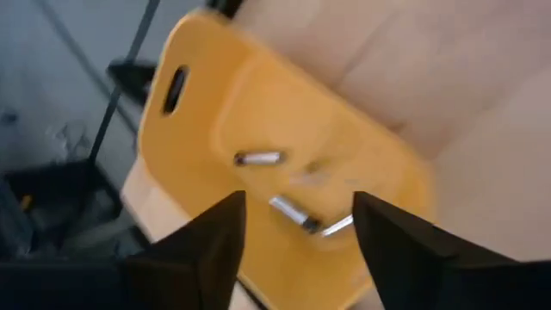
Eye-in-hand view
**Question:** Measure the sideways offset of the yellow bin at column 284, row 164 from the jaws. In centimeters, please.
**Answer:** left by 0.5 centimeters

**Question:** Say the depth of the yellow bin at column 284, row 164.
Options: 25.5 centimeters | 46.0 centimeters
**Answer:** 25.5 centimeters

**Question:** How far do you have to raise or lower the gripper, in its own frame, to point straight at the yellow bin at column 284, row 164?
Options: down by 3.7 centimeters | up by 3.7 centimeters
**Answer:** down by 3.7 centimeters

